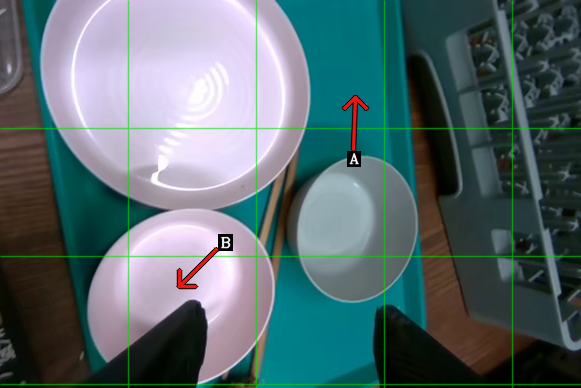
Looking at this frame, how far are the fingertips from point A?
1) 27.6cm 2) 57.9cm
1
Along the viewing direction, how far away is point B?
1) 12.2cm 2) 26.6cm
2
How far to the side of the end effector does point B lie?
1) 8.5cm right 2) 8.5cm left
2
